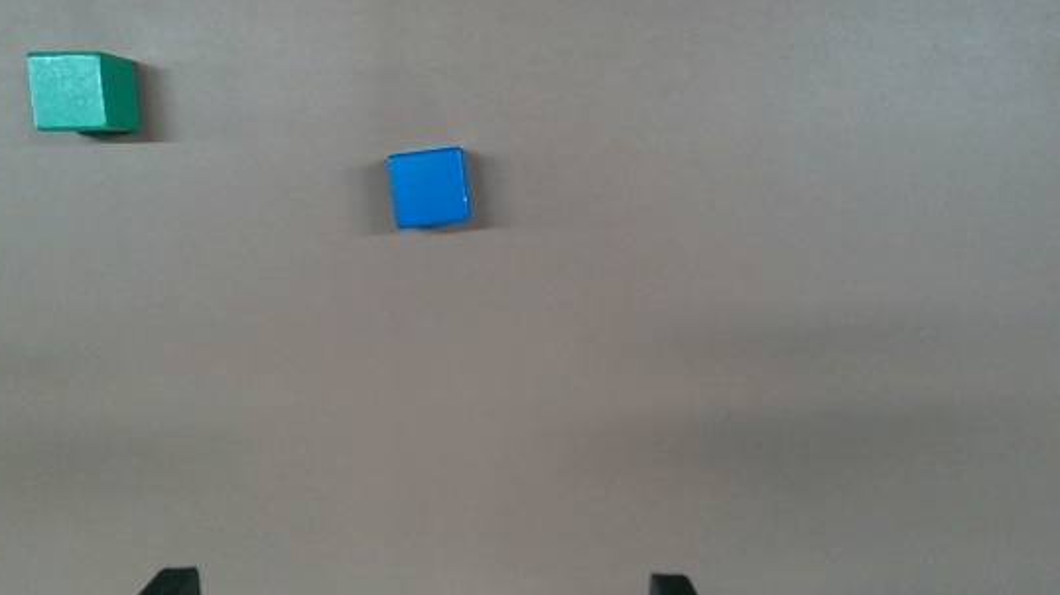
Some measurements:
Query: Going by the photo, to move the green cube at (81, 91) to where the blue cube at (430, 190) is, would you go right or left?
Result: right
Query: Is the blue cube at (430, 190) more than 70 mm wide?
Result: no
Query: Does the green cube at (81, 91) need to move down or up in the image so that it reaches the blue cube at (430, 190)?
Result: down
